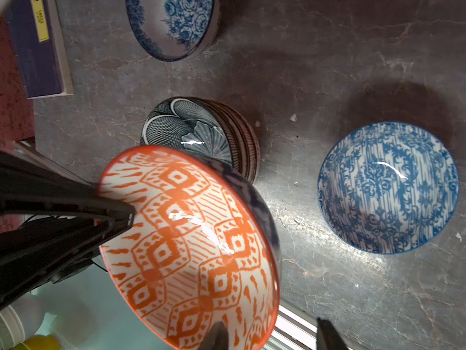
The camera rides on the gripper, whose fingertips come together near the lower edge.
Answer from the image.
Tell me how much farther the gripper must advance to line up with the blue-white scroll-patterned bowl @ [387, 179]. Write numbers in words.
Eighteen centimetres.
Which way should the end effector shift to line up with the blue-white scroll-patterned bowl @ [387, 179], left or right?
Right.
